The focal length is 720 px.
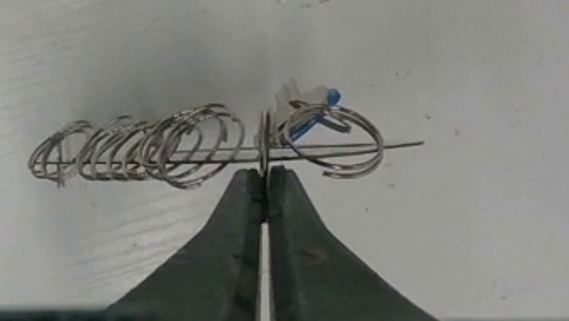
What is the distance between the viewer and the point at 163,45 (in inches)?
11.76

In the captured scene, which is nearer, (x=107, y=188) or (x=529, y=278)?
(x=107, y=188)

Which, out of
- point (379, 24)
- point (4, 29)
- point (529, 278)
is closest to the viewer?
point (4, 29)

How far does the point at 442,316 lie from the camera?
1.139 ft

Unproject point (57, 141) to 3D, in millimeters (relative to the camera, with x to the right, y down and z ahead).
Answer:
(-93, -8, 294)

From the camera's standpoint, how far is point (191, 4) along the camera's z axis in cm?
29.9

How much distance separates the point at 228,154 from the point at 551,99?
0.517ft

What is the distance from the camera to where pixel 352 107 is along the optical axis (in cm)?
32.2

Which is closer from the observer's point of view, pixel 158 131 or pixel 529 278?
pixel 158 131

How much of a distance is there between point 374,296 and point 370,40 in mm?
245

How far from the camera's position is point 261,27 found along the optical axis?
1.008ft

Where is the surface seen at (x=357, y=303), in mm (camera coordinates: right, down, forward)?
(8, 16, 84)

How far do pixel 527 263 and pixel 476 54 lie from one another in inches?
4.12

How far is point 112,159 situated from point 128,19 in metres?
0.06

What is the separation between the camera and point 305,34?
0.31m

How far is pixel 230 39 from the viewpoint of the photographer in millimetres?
305

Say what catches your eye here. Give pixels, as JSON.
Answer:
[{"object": "keyring", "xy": [148, 147]}]

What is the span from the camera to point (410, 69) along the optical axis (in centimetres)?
32.6
